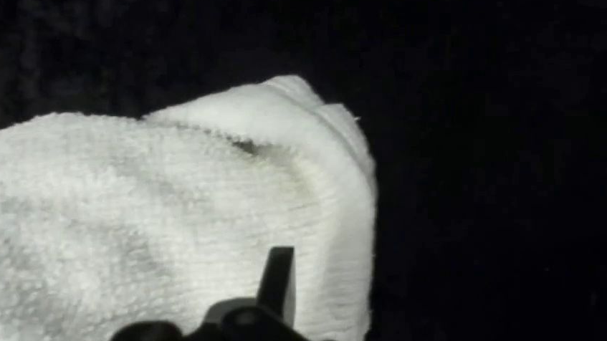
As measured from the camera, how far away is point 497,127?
0.720ft

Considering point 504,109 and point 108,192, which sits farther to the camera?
point 504,109

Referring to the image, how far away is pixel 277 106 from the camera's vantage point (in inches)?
8.21

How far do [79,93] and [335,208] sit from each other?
0.145 metres

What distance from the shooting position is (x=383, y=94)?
0.760ft

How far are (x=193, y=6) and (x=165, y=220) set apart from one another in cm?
10.7

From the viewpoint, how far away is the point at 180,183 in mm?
208

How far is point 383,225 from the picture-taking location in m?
0.228

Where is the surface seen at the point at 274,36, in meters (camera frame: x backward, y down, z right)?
(-0.245, -0.061, -0.013)

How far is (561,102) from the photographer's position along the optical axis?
21.4 centimetres

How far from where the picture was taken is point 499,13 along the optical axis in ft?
0.728

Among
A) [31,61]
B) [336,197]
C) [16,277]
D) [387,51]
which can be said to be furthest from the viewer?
[31,61]

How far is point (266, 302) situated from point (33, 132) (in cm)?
13.0

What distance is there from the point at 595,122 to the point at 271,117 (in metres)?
0.132

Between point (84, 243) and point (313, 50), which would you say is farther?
point (313, 50)

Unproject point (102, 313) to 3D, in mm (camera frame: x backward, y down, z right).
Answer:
(-189, 51, -71)

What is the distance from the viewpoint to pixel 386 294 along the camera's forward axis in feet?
0.742

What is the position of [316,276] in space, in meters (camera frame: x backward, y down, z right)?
(-0.206, 0.042, 0.005)

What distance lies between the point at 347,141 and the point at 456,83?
5.8 cm

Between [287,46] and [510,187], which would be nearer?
[510,187]

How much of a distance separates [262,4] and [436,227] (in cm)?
12.9

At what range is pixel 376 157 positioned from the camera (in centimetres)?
23.1

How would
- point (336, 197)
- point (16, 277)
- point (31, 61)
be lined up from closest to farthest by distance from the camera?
point (16, 277)
point (336, 197)
point (31, 61)
